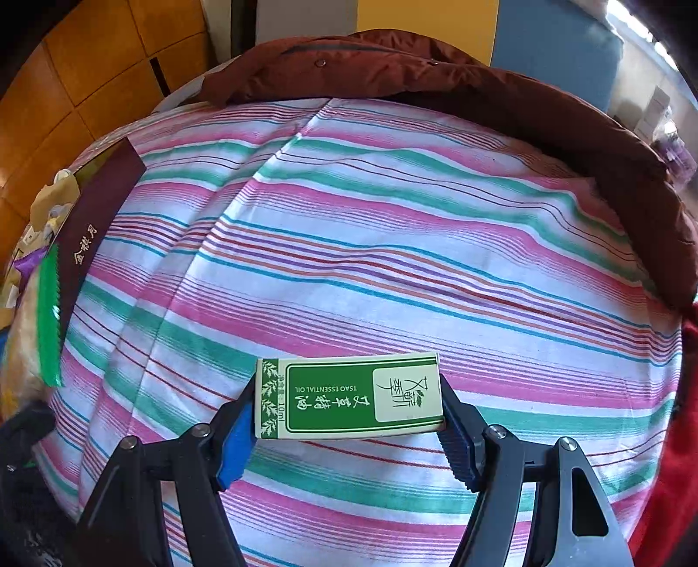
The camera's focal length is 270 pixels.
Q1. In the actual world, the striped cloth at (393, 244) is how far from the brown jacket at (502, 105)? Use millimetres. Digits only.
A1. 219

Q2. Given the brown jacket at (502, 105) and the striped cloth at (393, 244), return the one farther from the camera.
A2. brown jacket

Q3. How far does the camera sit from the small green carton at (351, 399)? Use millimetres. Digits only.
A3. 91

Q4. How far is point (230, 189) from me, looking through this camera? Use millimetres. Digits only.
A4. 175

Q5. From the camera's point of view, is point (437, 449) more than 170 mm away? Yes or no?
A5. No

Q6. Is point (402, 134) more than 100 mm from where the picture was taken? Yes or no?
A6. Yes

